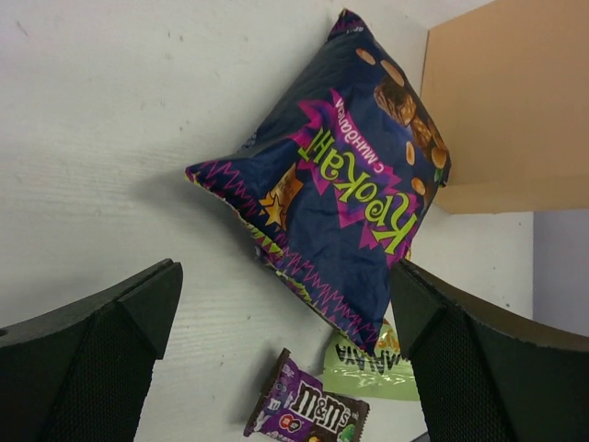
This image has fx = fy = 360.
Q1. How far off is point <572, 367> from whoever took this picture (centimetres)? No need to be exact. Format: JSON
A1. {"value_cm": 5}

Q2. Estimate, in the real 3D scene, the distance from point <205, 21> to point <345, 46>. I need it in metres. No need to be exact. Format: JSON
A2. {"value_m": 0.10}

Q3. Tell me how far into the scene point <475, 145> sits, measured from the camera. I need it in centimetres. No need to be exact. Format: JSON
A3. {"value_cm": 36}

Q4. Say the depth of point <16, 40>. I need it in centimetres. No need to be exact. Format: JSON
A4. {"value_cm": 17}

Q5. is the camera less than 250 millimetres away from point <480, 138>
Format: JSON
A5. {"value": false}

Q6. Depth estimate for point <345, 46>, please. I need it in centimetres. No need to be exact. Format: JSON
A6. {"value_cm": 27}

